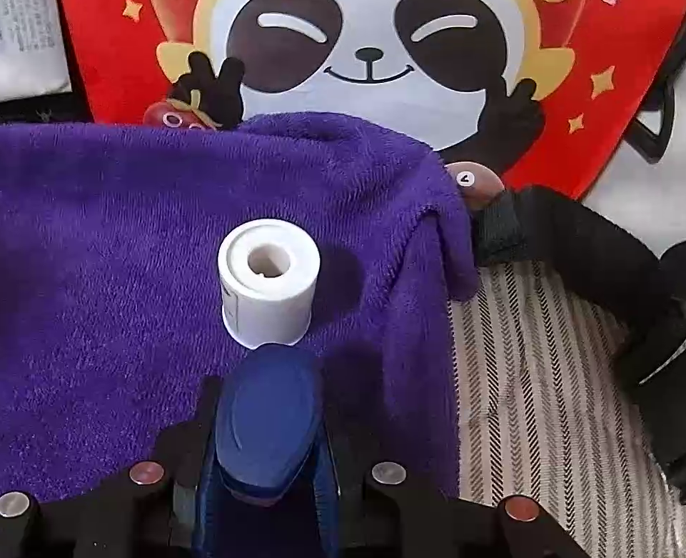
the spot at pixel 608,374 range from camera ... 16.1 cm
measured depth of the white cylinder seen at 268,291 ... 11.6 cm
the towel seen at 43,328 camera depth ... 12.6 cm
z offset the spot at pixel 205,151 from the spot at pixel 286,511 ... 3.2 cm
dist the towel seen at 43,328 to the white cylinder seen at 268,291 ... 8.4 cm
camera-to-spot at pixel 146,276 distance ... 14.4 cm
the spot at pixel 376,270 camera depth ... 14.4 cm
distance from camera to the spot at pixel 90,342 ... 12.7 cm
